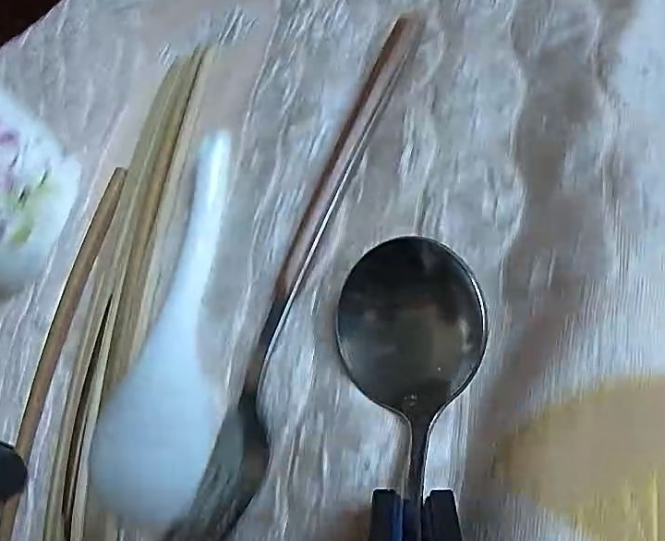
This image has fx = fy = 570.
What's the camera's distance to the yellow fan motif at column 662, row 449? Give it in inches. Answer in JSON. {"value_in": 3.7}
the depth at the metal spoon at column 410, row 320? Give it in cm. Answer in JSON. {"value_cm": 13.5}
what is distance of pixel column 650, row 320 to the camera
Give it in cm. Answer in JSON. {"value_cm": 10.7}
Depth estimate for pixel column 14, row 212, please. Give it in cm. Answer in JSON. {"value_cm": 25.4}
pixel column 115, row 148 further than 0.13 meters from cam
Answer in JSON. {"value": true}
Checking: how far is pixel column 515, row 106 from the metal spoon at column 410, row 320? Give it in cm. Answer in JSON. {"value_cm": 7.3}
